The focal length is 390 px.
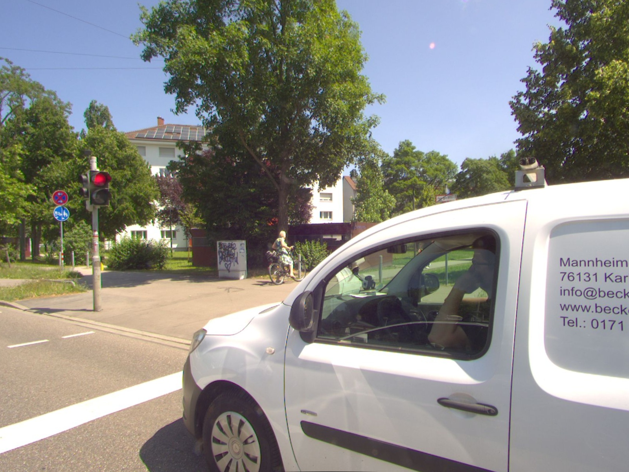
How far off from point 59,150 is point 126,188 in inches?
425

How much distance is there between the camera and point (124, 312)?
8425 millimetres

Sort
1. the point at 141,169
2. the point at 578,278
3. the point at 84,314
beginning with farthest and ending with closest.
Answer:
the point at 141,169 → the point at 84,314 → the point at 578,278

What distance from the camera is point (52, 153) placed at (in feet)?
111

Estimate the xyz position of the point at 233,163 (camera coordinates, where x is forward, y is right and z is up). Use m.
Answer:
(17.41, -3.58, 3.09)

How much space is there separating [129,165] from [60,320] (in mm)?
25098

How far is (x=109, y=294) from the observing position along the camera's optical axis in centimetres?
1084

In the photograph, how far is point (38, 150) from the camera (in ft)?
112

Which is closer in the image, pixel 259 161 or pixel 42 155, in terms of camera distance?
pixel 259 161

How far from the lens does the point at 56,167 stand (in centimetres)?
3246

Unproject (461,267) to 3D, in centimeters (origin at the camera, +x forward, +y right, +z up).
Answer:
(171, 66, -14)

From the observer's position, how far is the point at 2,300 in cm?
1012

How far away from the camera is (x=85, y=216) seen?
28712 mm

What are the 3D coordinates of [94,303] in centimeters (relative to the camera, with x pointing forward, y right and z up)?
(881, -493, -146)

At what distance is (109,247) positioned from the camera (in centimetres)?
2009

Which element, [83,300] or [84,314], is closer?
[84,314]

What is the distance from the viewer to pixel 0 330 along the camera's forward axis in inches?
278

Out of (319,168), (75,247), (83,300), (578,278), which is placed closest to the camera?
(578,278)

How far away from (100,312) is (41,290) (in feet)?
13.4

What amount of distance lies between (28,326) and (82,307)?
1.74m

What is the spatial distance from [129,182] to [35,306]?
2275cm

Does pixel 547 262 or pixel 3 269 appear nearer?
pixel 547 262

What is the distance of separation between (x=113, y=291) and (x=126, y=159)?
22.8 metres
